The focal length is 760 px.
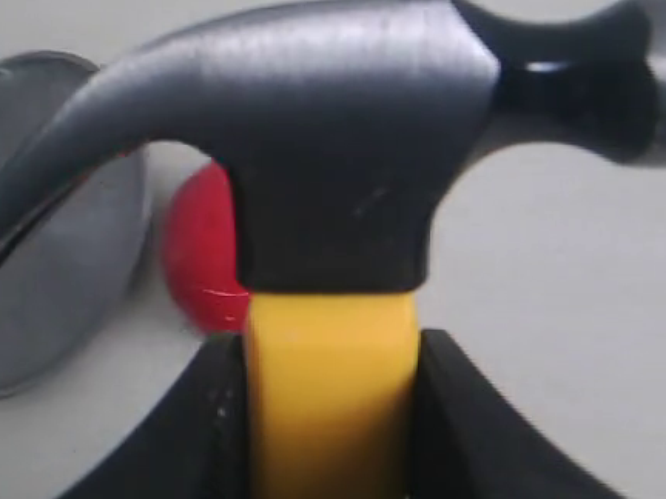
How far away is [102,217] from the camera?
426 millimetres

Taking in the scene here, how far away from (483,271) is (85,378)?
0.219 meters

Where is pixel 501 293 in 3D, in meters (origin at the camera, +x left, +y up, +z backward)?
(-0.071, -0.018, -0.326)

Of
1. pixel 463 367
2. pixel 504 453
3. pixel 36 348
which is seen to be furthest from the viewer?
pixel 36 348

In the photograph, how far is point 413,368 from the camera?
106 mm

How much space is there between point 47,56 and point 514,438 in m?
0.441

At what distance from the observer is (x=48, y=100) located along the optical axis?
0.450 m

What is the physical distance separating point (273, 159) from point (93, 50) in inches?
16.08

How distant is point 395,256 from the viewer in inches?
3.87

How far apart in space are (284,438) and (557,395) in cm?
22.6

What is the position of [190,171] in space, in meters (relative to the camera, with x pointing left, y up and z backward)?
(0.078, 0.042, -0.409)

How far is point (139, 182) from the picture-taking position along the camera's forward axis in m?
0.408

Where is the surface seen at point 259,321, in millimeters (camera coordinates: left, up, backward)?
(10, -9, -102)

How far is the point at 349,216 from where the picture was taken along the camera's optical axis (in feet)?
0.313

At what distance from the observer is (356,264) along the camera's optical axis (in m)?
0.099

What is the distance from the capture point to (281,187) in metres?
0.094

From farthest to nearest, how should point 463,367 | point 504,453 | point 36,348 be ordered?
point 36,348, point 463,367, point 504,453

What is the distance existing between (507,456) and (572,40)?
4.9 cm

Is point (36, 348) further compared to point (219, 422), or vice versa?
point (36, 348)

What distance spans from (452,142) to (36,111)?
16.50 inches

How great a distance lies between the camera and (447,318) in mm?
333

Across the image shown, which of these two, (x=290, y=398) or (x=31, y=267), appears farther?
(x=31, y=267)

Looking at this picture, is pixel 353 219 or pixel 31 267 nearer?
pixel 353 219
